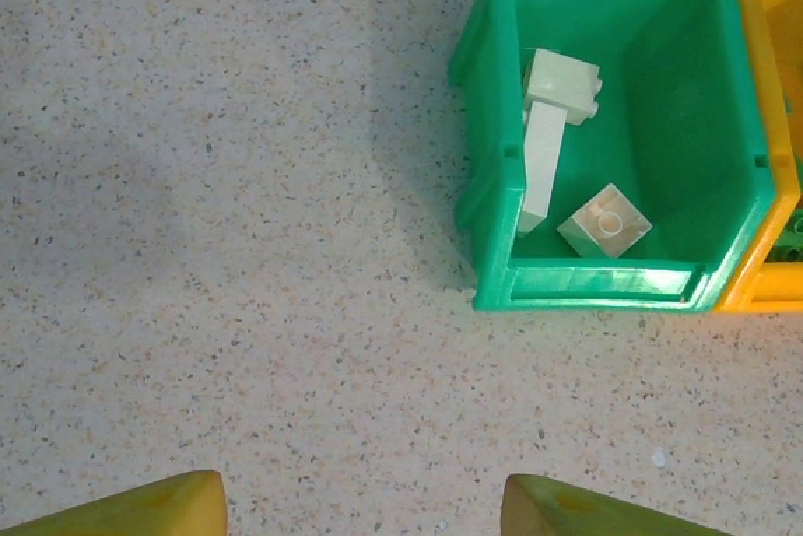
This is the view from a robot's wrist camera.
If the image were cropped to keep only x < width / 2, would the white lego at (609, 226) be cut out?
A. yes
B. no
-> A
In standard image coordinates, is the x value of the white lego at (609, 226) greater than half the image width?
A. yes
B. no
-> A
